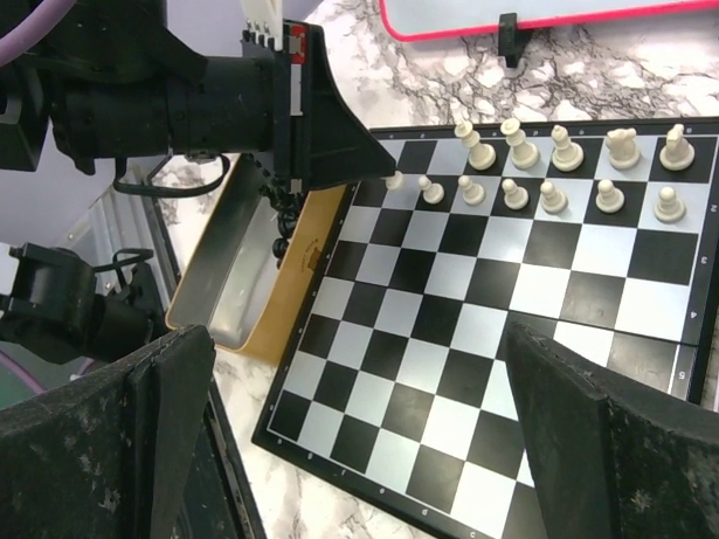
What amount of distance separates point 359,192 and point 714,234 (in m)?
0.258

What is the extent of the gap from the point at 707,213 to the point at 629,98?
112mm

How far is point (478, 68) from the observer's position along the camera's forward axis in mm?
433

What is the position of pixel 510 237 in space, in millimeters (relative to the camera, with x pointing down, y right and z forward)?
(-21, 101, 338)

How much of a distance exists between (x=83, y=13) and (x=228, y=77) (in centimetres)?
8.1

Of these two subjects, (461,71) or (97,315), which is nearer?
(461,71)

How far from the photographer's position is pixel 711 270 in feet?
0.871

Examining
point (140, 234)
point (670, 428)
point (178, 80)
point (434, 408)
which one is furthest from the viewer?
point (140, 234)

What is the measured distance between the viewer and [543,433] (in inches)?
4.53

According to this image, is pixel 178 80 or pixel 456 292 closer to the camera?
pixel 178 80

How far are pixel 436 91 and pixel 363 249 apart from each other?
164 millimetres

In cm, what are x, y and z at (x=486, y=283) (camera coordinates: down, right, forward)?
(0.9, 8.5, 33.5)

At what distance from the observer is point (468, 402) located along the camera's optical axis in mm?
311

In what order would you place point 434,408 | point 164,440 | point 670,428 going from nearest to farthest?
point 670,428 → point 164,440 → point 434,408

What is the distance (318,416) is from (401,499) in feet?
0.286

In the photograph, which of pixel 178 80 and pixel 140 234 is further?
pixel 140 234

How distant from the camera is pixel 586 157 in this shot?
1.081ft

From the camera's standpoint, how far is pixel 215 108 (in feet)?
0.926

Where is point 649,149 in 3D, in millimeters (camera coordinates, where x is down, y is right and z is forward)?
(-75, 181, 308)

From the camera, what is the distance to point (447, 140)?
40.0 cm

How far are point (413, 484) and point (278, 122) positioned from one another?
9.12 inches

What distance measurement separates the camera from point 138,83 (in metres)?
0.263

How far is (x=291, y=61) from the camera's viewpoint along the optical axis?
0.918 ft
